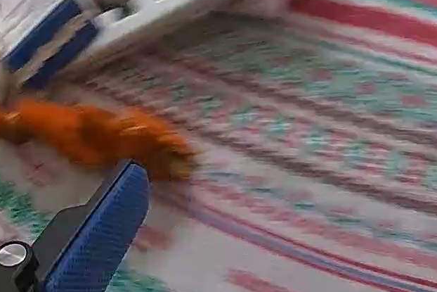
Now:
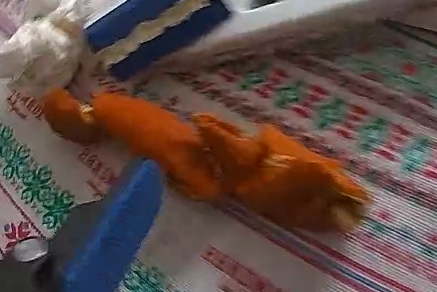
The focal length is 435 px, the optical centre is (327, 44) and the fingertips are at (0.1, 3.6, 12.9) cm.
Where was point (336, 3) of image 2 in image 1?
[171, 8]
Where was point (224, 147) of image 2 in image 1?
[98, 127]
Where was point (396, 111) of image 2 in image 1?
[226, 84]
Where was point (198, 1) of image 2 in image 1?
[76, 24]
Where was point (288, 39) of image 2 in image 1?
[144, 41]
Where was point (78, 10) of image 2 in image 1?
out of view
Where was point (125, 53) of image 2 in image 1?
[34, 70]
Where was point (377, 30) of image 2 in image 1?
[212, 22]
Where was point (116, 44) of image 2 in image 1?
[26, 65]
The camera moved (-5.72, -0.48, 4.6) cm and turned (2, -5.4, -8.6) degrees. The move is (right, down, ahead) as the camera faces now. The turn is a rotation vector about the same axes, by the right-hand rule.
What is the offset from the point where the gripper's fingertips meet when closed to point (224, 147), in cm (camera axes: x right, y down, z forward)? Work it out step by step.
In image 1: (98, 127)
Lens distortion: too large to triangulate
Depth ≈ 13.5 cm
Right of the camera = (x - centre x) · depth / focal length = (224 - 327) · 13.5 / 435 = -3.2 cm
Down from the camera = (y - centre y) · depth / focal length = (147 - 44) · 13.5 / 435 = 3.2 cm
From the fingertips = (right, down, depth) - fingertips = (-3.2, 3.2, 13.5) - (0.1, 3.6, 12.9) = (-3.3, -0.4, 0.6) cm
Would the fingertips close on that exact spot? maybe
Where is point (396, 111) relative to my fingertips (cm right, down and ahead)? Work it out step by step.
In image 1: (226, 84)
Lens distortion: small
Without the rotation = (226, 84) rotated by (-2, 5.4, 8.6) degrees = (262, 86)
Disparity in x = 262 - 396 = -134 px
Pixels from centre = 262 - 327 = -65 px
Depth = (focal length · move right - pixels from centre · move ahead) / disparity = (435 · (-5.72) - (-65) · 4.6) / (-134) = (-2488.2 - (-299)) / (-134) = -2189.2 / (-134) = 16.3 cm
Right of the camera = (x - centre x) · depth / focal length = (396 - 327) · 16.3 / 435 = 2.6 cm
Down from the camera = (y - centre y) · depth / focal length = (111 - 44) · 16.3 / 435 = 2.5 cm
From the fingertips = (right, down, depth) - fingertips = (2.6, 2.5, 16.3) - (0.1, 3.6, 12.9) = (2.5, -1.1, 3.4) cm
Would the fingertips close on that exact spot? no
